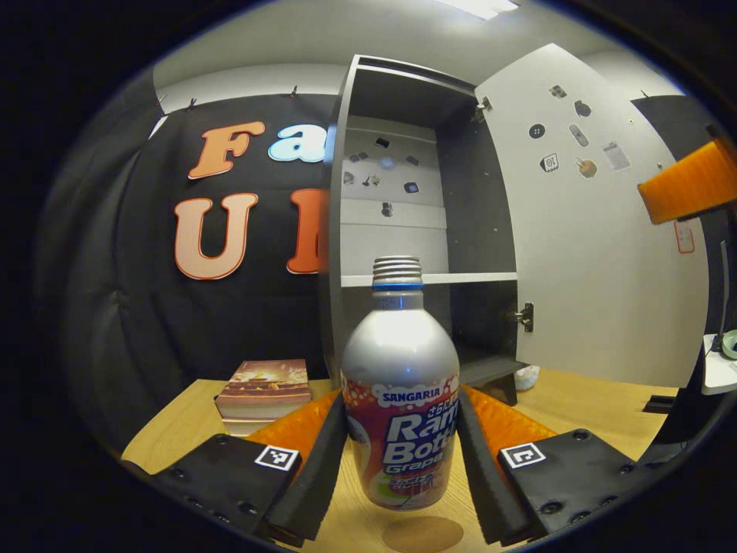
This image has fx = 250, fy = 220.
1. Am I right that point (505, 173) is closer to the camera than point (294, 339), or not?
Yes
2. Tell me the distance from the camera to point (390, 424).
9.2 centimeters
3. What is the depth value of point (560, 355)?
29.0 centimeters
